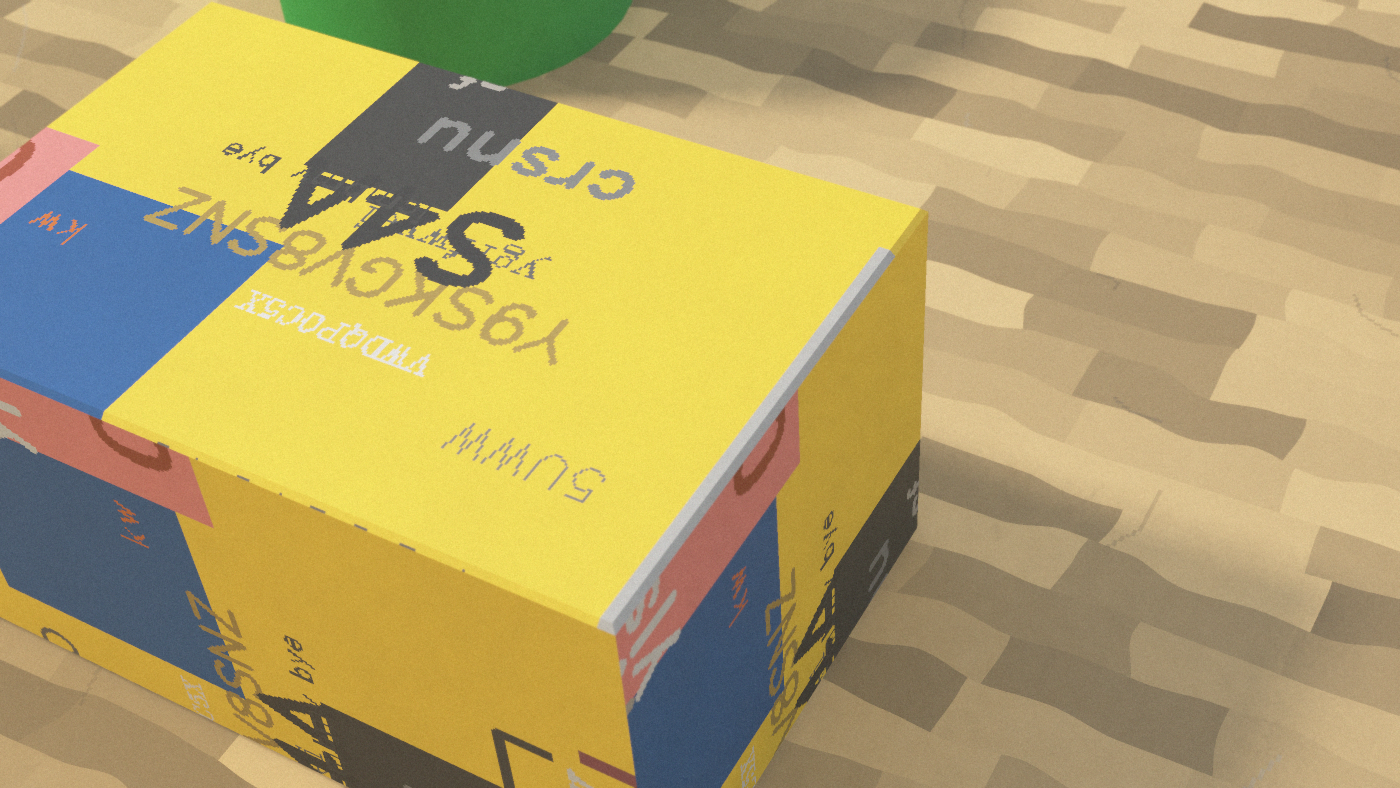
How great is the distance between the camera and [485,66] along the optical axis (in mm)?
382

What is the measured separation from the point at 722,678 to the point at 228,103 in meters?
0.114

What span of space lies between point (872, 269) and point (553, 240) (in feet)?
0.140

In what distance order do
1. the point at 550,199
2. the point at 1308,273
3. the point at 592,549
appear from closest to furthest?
1. the point at 592,549
2. the point at 550,199
3. the point at 1308,273

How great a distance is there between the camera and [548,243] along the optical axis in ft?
0.806

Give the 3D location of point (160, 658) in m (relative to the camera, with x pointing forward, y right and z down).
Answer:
(0.266, -0.078, 0.038)

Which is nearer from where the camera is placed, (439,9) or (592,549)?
(592,549)

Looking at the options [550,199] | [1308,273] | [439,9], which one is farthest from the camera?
[439,9]

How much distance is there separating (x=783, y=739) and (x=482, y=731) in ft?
0.171

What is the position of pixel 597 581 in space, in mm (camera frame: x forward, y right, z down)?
(203, -11, 21)

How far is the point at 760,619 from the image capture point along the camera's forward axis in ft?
0.782

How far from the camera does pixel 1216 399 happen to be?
0.309 metres

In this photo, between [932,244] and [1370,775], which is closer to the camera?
[1370,775]

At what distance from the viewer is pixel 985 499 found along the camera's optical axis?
296 mm

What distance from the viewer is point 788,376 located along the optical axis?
225mm

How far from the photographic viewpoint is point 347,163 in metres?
0.261

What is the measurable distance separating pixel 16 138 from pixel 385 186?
0.162 meters

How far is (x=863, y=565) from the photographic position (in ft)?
0.891

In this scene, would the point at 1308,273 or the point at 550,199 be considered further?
the point at 1308,273

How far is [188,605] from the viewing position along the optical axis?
0.250 metres

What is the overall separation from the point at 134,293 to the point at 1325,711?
174mm

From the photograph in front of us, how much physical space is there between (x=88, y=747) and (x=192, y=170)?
0.086 meters

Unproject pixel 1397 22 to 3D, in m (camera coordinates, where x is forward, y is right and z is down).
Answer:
(0.385, 0.145, -0.077)
